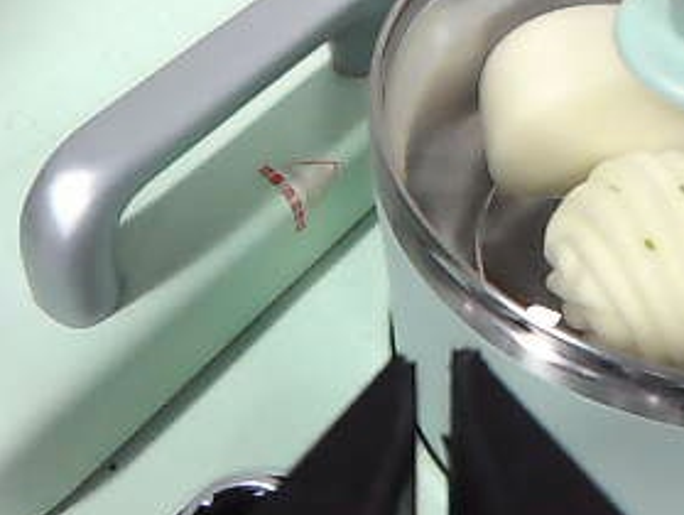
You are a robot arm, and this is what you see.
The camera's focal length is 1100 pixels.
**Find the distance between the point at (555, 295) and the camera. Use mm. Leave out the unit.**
273

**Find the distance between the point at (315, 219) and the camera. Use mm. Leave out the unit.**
313

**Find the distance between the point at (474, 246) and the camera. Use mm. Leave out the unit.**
284

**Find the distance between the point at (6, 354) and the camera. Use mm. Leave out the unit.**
279

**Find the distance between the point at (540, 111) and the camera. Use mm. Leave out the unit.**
274

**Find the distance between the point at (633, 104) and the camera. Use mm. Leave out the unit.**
267

